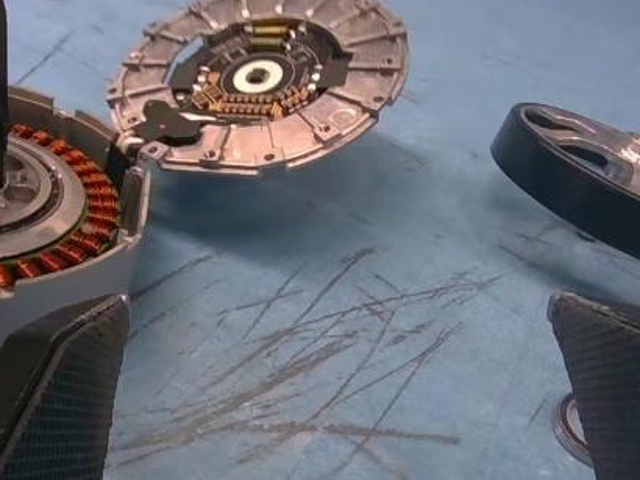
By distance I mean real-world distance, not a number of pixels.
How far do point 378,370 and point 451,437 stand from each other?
0.080 feet

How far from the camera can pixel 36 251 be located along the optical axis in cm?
13.8

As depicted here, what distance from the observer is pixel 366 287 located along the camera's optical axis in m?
0.184

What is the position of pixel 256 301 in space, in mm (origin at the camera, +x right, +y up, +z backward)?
(-18, -17, -173)

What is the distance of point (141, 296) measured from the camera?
6.61 inches

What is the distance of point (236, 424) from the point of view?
0.143 metres

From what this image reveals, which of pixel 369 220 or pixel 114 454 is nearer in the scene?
pixel 114 454

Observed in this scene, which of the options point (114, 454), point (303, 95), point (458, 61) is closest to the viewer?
point (114, 454)

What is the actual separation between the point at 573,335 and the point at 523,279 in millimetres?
99

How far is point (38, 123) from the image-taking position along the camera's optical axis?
17.6 centimetres

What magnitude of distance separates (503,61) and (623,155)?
0.130 m

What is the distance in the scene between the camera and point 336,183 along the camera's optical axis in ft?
0.725

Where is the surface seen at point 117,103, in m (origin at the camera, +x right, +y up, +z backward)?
(-0.064, 0.043, -0.190)

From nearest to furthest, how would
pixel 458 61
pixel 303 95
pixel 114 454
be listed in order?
pixel 114 454
pixel 303 95
pixel 458 61

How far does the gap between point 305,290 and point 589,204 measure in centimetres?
8.4

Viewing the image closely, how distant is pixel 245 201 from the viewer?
0.206 meters

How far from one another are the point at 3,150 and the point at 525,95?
22.9 cm

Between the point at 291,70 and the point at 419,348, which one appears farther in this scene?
the point at 291,70

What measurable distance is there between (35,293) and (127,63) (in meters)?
0.110

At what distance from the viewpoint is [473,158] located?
24.6 cm

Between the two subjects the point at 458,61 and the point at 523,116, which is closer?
the point at 523,116

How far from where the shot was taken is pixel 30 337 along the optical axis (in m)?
0.074

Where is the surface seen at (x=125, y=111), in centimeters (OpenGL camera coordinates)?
(-6.0, 4.0, -18.8)
